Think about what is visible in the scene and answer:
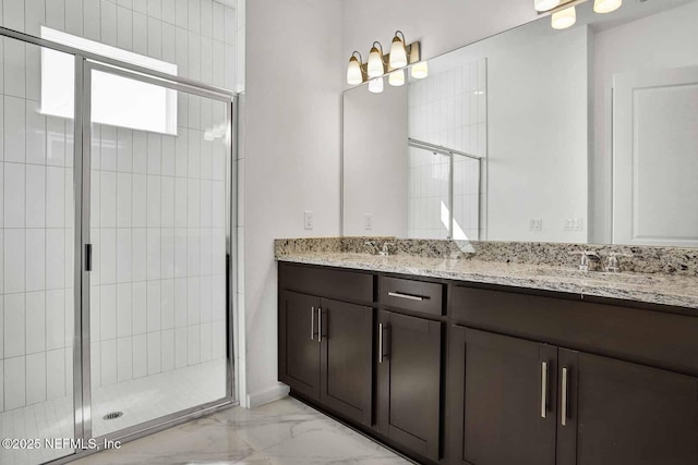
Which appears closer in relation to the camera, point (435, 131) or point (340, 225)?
point (435, 131)

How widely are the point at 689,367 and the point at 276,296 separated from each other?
1978 mm

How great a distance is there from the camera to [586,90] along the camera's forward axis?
5.62ft

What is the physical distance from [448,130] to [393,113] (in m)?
0.45

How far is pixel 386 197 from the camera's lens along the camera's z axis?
2611mm

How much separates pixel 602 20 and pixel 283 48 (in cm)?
172

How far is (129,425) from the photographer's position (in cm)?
200

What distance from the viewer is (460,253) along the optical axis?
7.10 ft

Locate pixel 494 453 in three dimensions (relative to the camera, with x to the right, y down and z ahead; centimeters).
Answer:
(52, 80, 142)

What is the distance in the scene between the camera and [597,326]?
3.86ft

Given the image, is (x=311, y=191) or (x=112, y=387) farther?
(x=311, y=191)

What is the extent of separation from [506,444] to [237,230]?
173 cm

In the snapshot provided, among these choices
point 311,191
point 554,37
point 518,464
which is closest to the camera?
point 518,464

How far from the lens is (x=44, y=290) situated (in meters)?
1.79

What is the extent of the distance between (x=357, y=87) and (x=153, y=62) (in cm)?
141

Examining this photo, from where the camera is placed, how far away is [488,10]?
203cm

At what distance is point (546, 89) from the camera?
184 cm

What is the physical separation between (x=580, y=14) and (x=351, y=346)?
1848 mm

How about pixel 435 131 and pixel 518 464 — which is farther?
pixel 435 131

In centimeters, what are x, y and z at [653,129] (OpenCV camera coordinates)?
(119, -41, 155)

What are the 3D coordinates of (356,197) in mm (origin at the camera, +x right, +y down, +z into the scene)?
(49, -242, 2740)

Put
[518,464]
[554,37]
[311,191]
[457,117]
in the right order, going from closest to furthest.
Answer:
[518,464], [554,37], [457,117], [311,191]

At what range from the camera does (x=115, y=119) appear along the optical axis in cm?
198
